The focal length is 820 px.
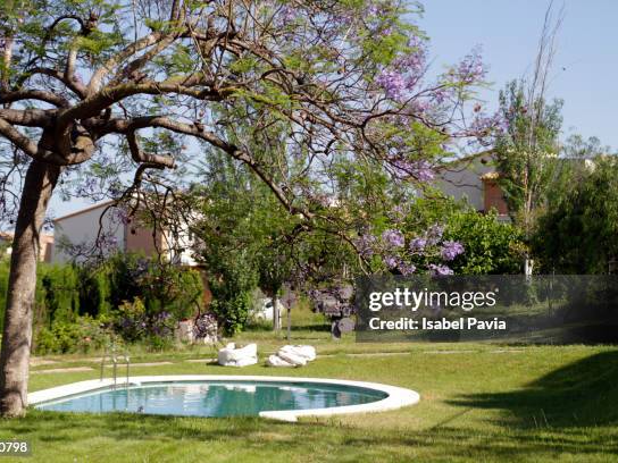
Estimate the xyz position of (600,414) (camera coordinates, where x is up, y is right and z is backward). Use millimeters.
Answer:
(-2735, 4343, -12337)

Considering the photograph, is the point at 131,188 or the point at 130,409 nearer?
the point at 131,188

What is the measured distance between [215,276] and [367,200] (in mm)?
18662

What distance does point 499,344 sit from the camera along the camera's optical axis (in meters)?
22.5

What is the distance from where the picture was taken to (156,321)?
11.5 meters

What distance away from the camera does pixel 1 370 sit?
9.36m

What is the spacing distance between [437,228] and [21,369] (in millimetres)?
5080

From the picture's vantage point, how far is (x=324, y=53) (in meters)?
8.49

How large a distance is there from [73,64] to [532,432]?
689 centimetres

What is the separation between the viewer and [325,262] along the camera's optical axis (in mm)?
10272

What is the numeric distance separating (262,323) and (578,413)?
19.1m

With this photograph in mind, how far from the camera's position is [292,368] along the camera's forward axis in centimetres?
1906

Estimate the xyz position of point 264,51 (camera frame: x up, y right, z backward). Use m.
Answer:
(1.92, -0.48, -8.75)

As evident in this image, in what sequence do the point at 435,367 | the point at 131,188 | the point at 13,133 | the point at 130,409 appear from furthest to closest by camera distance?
the point at 435,367
the point at 130,409
the point at 131,188
the point at 13,133

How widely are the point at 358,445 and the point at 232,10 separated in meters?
4.64

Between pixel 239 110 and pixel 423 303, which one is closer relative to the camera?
pixel 239 110

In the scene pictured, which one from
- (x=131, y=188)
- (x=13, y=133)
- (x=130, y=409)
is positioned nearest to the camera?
(x=13, y=133)

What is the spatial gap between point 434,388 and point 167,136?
8123 mm

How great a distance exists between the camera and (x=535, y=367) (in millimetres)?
17974

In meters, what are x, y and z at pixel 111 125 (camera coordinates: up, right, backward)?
(1.26, -2.34, -9.71)

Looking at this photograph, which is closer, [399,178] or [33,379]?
[399,178]

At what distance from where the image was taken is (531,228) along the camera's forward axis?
27304 mm

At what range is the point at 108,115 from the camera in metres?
10.0
